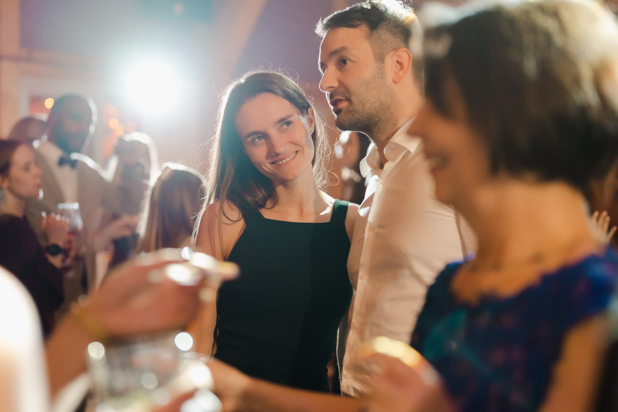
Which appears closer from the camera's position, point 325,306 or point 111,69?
point 325,306

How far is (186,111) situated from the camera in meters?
6.92

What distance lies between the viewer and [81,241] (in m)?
3.51

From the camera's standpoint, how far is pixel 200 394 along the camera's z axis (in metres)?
0.66

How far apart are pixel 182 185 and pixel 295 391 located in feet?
5.88

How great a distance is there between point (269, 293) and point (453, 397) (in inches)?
41.4

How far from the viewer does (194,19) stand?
22.4ft

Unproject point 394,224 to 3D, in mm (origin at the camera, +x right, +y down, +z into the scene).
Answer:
(243, 52, 1480)

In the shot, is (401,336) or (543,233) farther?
(401,336)

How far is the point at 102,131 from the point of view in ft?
21.4

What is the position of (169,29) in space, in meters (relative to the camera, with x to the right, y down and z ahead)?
(-1.83, -2.31, 6.87)

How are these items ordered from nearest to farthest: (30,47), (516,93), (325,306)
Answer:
(516,93) → (325,306) → (30,47)

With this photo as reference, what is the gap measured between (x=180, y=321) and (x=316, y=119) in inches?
57.3

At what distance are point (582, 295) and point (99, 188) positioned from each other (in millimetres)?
3998

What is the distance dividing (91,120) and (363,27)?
9.39 ft

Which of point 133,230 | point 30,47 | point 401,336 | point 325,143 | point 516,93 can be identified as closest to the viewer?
point 516,93

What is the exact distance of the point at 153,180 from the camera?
2.82 metres

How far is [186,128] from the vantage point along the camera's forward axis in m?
6.94

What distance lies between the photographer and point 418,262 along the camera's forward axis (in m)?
1.42

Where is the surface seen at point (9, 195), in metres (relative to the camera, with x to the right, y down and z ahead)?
(-1.59, -0.06, 2.79)

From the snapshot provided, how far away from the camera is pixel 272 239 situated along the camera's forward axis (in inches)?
69.9

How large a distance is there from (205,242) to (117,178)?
2.58 m

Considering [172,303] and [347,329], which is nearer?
[172,303]
